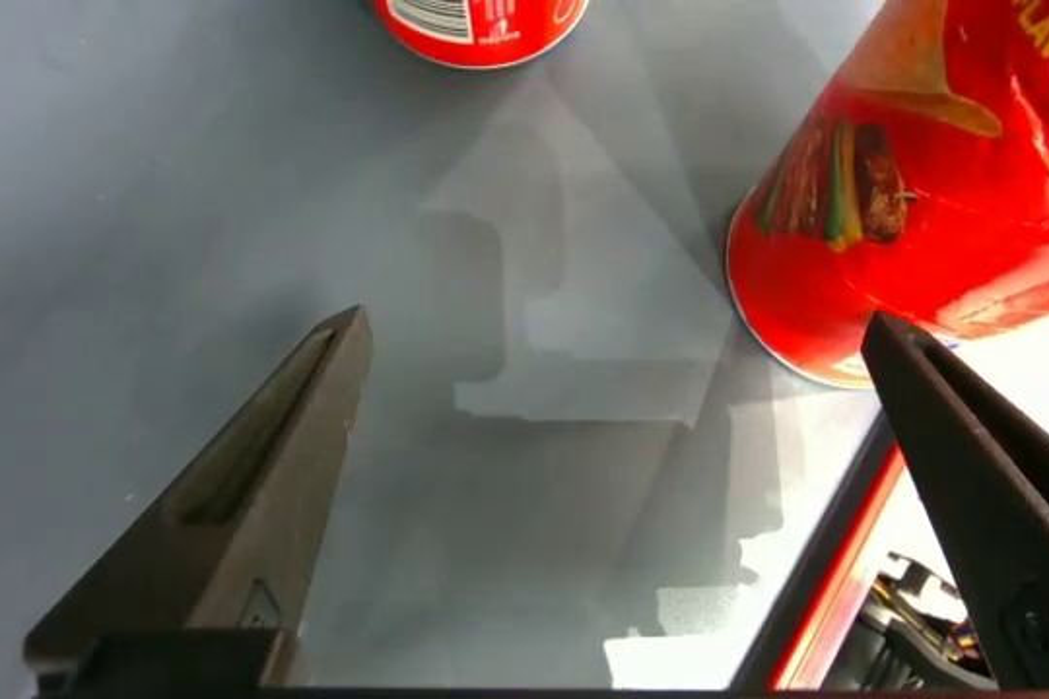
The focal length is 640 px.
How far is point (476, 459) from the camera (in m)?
0.166
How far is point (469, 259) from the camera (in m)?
0.179
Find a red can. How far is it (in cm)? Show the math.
Location: (478, 35)
Edge pixels: (395, 34), (564, 34)
Apparent span = 564 − 395 = 169 px
True span ≈ 4.8 cm
Depth = focal length × true span / apparent span = 640 × 4.8 / 169 = 18.2 cm
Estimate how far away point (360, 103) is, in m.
0.189
